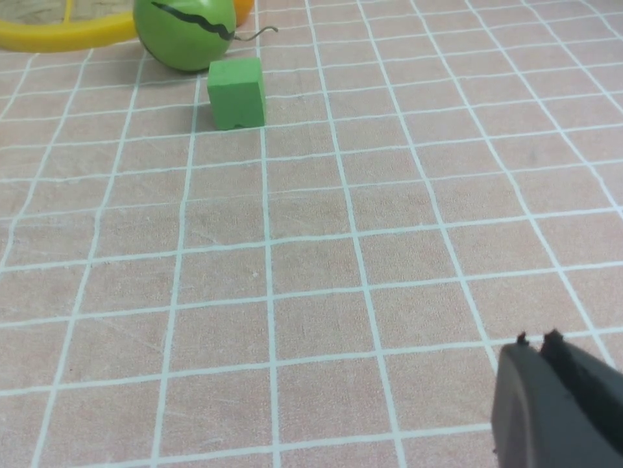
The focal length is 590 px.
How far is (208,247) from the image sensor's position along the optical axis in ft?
1.069

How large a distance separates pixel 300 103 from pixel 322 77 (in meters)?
0.039

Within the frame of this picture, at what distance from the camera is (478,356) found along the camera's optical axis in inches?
10.42

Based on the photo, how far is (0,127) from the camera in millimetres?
429

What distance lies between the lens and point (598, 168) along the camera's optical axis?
0.357 m

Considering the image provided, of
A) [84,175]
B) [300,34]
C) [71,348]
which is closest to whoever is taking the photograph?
[71,348]

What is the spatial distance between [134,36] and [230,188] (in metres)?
0.242

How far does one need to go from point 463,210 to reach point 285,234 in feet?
0.335

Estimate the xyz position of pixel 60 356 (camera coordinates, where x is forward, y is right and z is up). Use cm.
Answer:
(27.8, -11.9, -5.8)

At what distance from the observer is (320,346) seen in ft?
0.895

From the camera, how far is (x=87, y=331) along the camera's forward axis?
0.287 meters

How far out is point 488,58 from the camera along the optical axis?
18.19 inches

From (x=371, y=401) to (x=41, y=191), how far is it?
9.84 inches

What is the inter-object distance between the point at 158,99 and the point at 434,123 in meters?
0.205

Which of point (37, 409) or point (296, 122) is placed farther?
point (296, 122)

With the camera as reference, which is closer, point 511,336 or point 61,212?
point 511,336

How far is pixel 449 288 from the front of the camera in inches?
11.59

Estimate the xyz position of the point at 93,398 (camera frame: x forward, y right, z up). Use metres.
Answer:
(0.259, -0.097, -0.073)

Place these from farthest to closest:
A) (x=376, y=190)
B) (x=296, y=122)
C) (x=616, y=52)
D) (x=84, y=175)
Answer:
(x=616, y=52) → (x=296, y=122) → (x=84, y=175) → (x=376, y=190)

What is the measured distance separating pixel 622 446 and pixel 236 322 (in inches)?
8.65

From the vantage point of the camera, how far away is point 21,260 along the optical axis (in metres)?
0.326

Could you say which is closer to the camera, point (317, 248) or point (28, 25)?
point (317, 248)

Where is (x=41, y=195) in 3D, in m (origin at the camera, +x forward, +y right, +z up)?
(0.367, -0.169, 0.024)
